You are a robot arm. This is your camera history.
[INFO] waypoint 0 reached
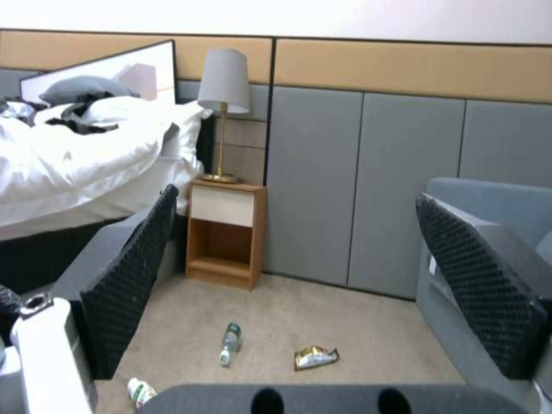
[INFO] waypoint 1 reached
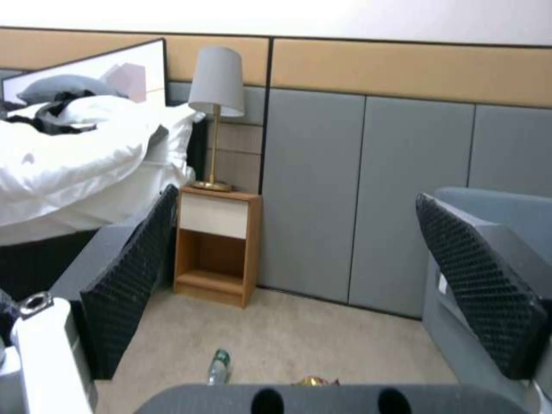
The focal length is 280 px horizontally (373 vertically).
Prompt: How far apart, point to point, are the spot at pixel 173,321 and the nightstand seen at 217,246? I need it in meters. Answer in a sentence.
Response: Taking depth into account, the spot at pixel 173,321 and the nightstand seen at 217,246 are 0.51 m apart.

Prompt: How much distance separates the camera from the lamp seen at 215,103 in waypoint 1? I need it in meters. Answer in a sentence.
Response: The distance between the lens and the lamp seen at 215,103 in waypoint 1 is 1.44 m.

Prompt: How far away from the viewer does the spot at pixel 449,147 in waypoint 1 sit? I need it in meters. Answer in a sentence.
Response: From the lens, the spot at pixel 449,147 in waypoint 1 is about 1.50 m away.

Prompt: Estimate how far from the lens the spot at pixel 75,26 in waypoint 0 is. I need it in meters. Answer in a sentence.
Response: The spot at pixel 75,26 in waypoint 0 appears at a camera distance of 2.04 m.

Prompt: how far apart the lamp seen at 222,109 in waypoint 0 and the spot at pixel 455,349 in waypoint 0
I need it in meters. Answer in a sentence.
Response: The straight-line distance between the lamp seen at 222,109 in waypoint 0 and the spot at pixel 455,349 in waypoint 0 is 1.40 m.

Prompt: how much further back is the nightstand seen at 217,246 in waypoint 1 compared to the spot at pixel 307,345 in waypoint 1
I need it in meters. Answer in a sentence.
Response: Subtracting the depth of the spot at pixel 307,345 in waypoint 1 from that of the nightstand seen at 217,246 in waypoint 1 gives 0.49 m.

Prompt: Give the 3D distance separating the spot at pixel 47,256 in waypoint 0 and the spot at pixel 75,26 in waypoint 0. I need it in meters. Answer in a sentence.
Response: Taking depth into account, the spot at pixel 47,256 in waypoint 0 and the spot at pixel 75,26 in waypoint 0 are 1.81 m apart.

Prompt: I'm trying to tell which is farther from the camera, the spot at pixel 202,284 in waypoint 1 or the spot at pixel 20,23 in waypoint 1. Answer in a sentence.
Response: Of the two, the spot at pixel 202,284 in waypoint 1 and the spot at pixel 20,23 in waypoint 1, the farther is the spot at pixel 20,23 in waypoint 1.

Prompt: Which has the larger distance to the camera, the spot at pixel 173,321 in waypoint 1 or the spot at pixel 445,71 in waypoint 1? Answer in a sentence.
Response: In terms of distance to the camera, between the spot at pixel 173,321 in waypoint 1 and the spot at pixel 445,71 in waypoint 1 the larger belongs to the spot at pixel 445,71 in waypoint 1.

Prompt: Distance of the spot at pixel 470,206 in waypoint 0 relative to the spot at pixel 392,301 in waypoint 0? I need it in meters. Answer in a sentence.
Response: The 3D distance between the spot at pixel 392,301 in waypoint 0 and the spot at pixel 470,206 in waypoint 0 comes to 0.56 m.

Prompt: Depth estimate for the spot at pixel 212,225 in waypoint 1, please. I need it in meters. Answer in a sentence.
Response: From the look of it, the spot at pixel 212,225 in waypoint 1 is 1.41 m from the camera.

